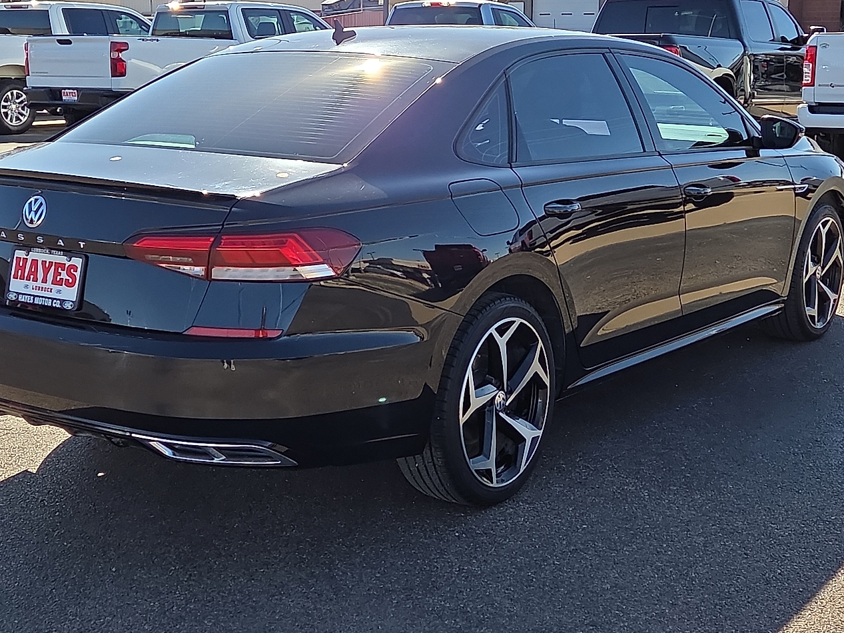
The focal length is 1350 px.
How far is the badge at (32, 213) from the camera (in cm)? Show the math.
Opposite edges: (35, 194), (35, 227)
Actual size ≈ 9.3 cm
Size in the image = 227 - 194 = 33 px
Distance from the camera = focal length · actual size / size in the image = 1350 · 9.3 / 33 = 380.5 cm
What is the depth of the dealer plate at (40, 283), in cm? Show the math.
Opposite edges: (10, 275), (81, 285)
Actual size ≈ 20.2 cm
Size in the image = √((81 - 10)² + (285 - 275)²) = 72 px
Distance from the camera = focal length · actual size / size in the image = 1350 · 20.2 / 72 = 378.8 cm
